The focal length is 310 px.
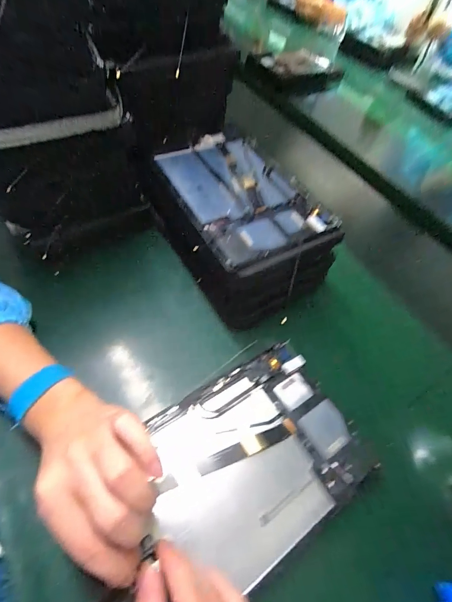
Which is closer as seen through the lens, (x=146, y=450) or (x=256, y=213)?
(x=146, y=450)

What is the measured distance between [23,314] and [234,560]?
28.6 cm

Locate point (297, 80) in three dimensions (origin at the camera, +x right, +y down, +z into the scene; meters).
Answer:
(0.194, -0.603, 0.854)

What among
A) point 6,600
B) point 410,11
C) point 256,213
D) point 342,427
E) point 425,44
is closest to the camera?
point 6,600

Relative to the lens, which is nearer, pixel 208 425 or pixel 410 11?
pixel 208 425

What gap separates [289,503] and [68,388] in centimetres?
20.7

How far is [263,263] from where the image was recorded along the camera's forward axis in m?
0.314

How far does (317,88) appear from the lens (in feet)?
2.910

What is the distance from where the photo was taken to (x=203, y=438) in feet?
0.921

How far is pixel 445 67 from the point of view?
3.789ft

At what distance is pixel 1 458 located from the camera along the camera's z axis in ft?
0.900

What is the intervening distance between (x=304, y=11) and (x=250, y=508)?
5.326 ft

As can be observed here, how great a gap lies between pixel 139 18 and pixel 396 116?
1.097m

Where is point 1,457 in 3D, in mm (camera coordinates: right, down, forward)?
(-197, 138, 274)

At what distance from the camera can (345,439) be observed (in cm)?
29.9

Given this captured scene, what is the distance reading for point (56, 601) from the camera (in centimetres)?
22.8

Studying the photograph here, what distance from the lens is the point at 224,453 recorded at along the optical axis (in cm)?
27.6

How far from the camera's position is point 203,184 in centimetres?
37.5

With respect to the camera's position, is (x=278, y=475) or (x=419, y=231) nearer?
(x=278, y=475)

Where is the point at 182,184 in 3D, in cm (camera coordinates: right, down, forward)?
(-5.1, -13.6, 36.5)

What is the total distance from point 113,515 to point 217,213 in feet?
0.909

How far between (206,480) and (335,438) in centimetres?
12.7

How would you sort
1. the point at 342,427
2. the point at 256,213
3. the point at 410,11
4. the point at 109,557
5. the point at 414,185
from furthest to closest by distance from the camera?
the point at 410,11, the point at 414,185, the point at 256,213, the point at 342,427, the point at 109,557
